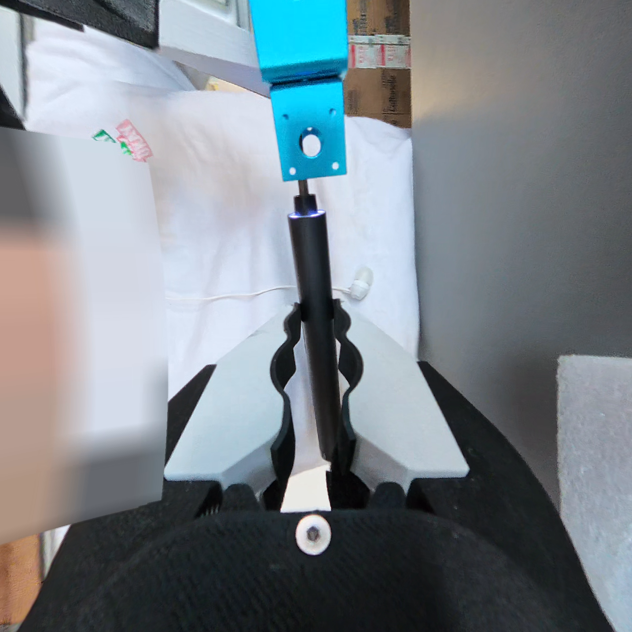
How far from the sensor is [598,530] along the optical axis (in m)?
0.07

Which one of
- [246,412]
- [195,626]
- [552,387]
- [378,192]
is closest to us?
[195,626]

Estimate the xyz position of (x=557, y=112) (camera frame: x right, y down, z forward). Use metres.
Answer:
(0.079, -0.066, 0.099)

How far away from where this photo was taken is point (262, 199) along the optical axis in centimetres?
21.7

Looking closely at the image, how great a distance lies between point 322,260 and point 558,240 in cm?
8.5

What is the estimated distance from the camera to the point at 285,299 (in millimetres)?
213

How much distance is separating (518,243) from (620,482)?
3.25 inches

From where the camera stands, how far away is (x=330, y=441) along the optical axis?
16.3cm

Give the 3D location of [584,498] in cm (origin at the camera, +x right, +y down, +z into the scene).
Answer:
(7.2, 4.9, 7.7)

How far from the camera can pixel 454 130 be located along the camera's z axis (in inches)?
6.38

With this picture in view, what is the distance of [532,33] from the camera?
0.360 ft

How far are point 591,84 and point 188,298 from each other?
224 millimetres

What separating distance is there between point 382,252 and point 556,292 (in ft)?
0.39

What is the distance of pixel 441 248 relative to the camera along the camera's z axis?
6.95 inches

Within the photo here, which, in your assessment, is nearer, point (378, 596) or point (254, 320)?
point (378, 596)

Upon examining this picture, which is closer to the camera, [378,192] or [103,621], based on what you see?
[103,621]

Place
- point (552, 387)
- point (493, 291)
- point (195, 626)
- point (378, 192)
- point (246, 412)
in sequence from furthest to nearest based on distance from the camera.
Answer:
point (378, 192) > point (493, 291) > point (552, 387) > point (246, 412) > point (195, 626)

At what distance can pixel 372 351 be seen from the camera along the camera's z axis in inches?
3.87

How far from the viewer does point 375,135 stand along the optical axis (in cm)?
23.0

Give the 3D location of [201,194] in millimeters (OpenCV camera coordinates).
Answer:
(-83, -88, 220)

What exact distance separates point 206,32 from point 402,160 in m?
0.15

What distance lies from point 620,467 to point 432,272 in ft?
0.45

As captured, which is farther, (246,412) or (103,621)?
(246,412)
